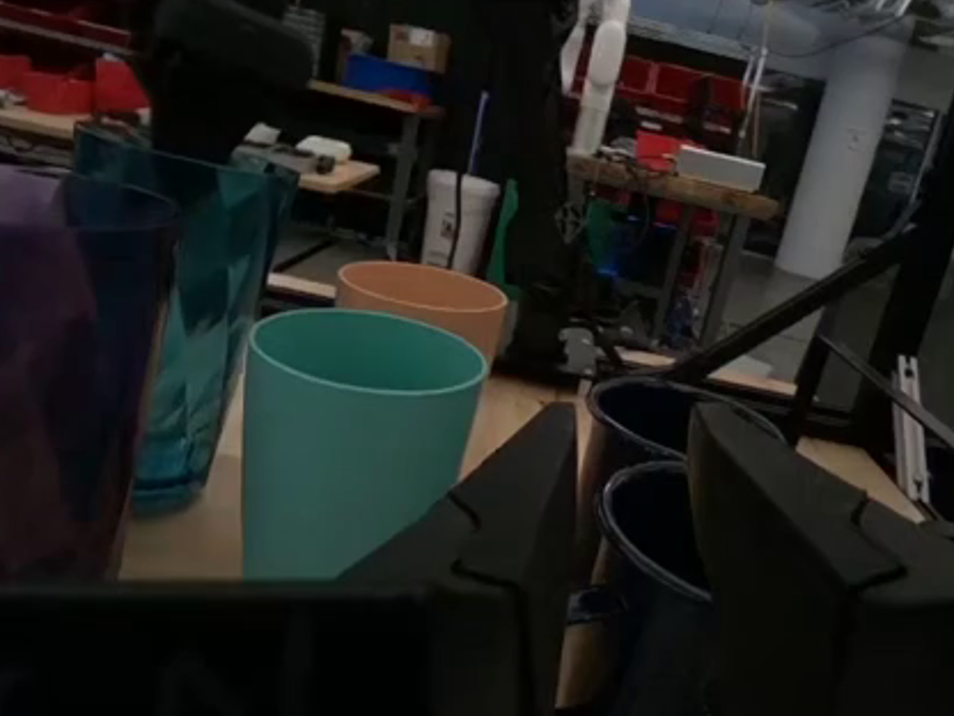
### Along the line the hand is pointing, how far ahead of the fingertips does the teal cup at (361, 467) lie (cm)? Digits only.
9.6

### Which way should the end effector shift to line up with the purple tumbler, left or right?
left

### Left or right: which way must the jaws travel to line up with the teal cup at (361, 467)?
left

